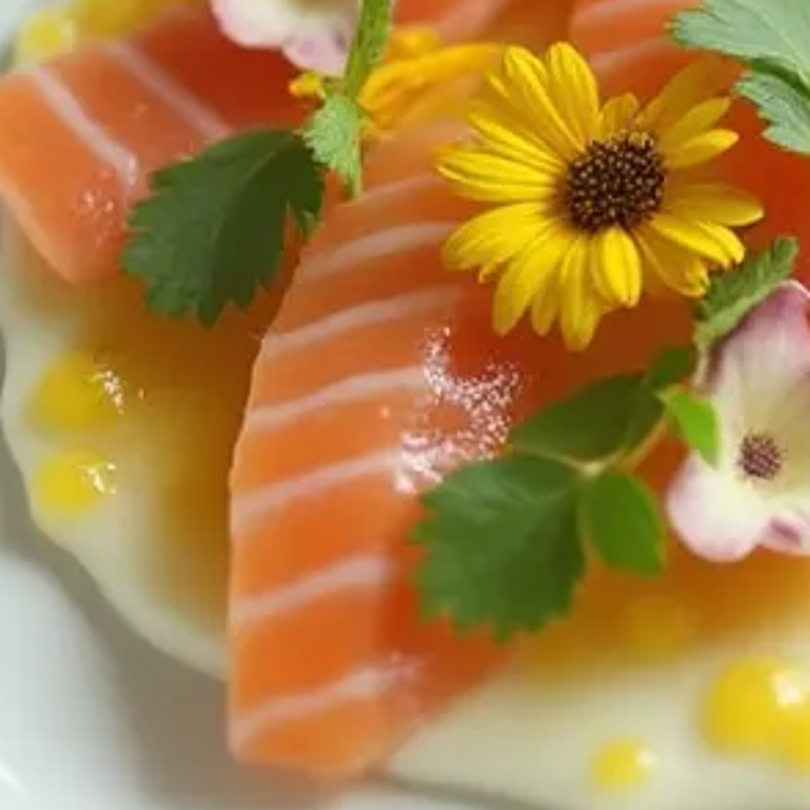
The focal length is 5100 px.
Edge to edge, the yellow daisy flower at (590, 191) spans 2.8 cm.
